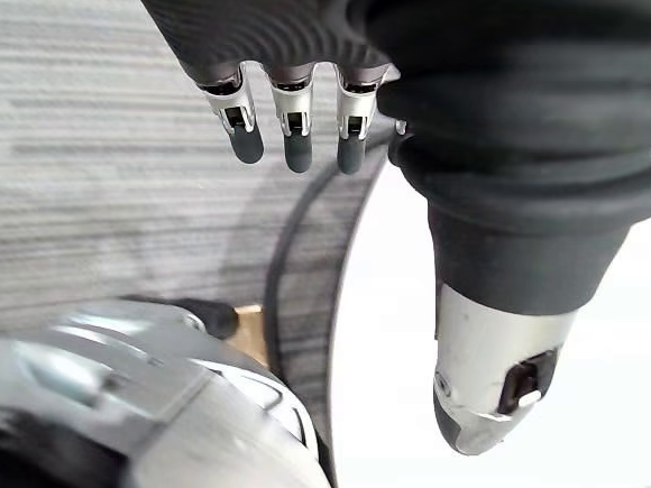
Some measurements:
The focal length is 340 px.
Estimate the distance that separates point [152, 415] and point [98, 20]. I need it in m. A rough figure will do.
0.65 m

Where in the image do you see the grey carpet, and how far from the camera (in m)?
[91, 174], 0.53 m

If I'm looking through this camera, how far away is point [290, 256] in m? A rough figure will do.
0.60 m

